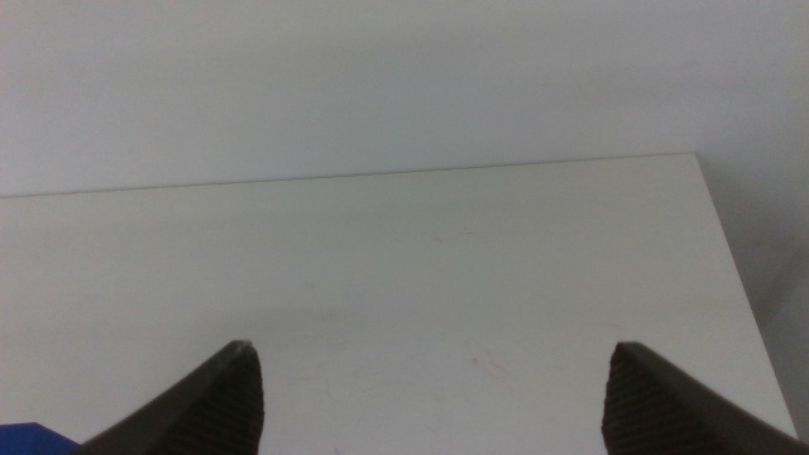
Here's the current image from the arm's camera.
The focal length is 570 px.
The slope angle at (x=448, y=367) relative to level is 0°.
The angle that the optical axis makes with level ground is 52°.
